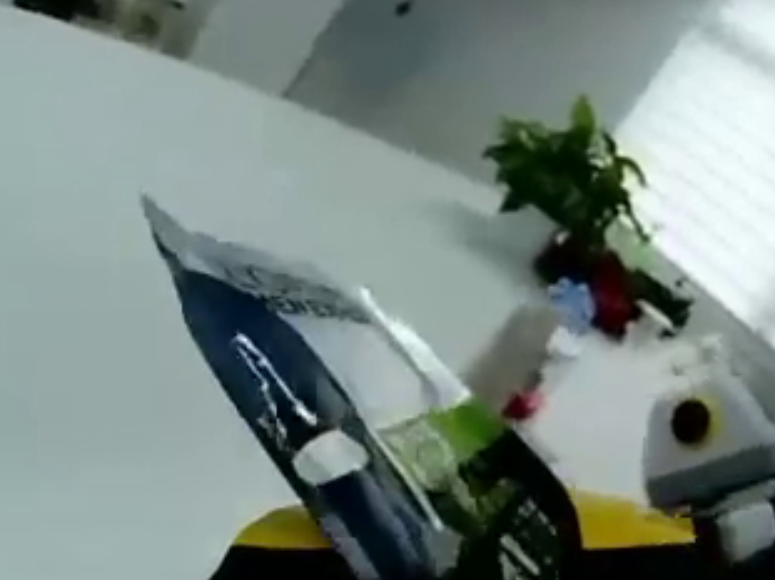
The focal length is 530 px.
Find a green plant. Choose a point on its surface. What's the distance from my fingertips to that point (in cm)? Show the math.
Where the fingertips would meet: at (436, 478), depth ≈ 12.4 cm
Green plant: at (571, 173), depth ≈ 110.0 cm
Ahead = object depth - fingertip depth = 110.0 - 12.4 = 97.6 cm
Right of the fingertips ≈ 27.0 cm
Down from the fingertips ≈ -27.0 cm
Distance = √(ahead² + right² + down²) = √(97.6² + 27.0² + (-27.0)²) = 104.8 cm
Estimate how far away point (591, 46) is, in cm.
257.7
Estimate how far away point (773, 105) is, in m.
2.133
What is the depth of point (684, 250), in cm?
231.7
